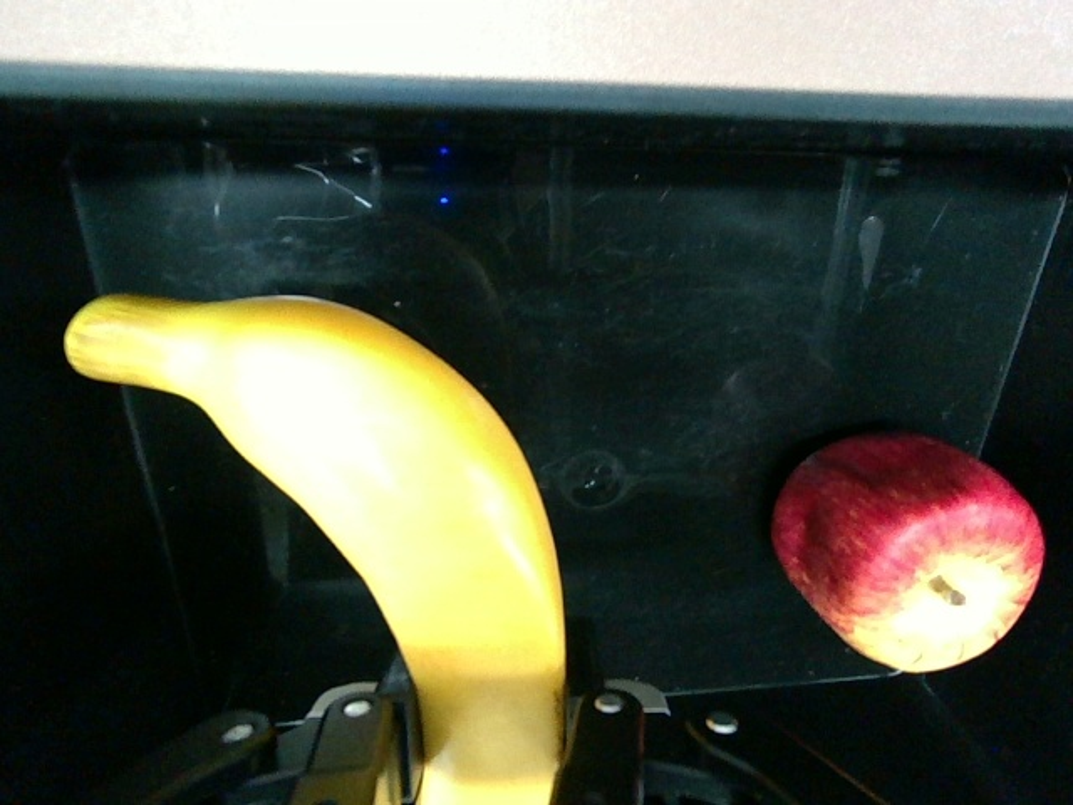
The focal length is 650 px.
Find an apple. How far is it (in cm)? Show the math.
Pixel: (911, 545)
Endpoints: (828, 623), (987, 464)
Span in pixels = √((987 - 828)² + (623 - 464)²) = 225 px
Physical span ≈ 6.7 cm
Depth = focal length · physical span / span in pixels = 650 · 6.7 / 225 = 19.4 cm
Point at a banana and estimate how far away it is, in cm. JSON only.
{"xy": [359, 423], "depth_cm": 11.0}
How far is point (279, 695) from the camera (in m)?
0.26
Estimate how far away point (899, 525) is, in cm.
18.1
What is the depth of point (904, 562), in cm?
18.1
